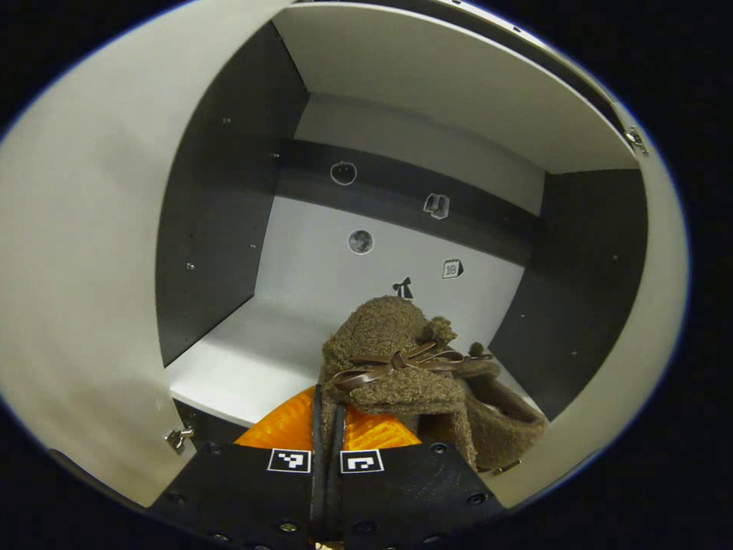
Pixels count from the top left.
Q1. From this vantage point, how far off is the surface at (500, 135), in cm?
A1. 29.7 cm

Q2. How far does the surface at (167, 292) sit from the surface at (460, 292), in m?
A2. 0.445 m

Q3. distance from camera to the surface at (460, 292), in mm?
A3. 438 mm

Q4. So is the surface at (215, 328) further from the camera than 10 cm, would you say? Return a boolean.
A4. true

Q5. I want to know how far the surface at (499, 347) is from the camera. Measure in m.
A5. 0.414 m

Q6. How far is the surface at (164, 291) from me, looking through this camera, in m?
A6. 0.148 m

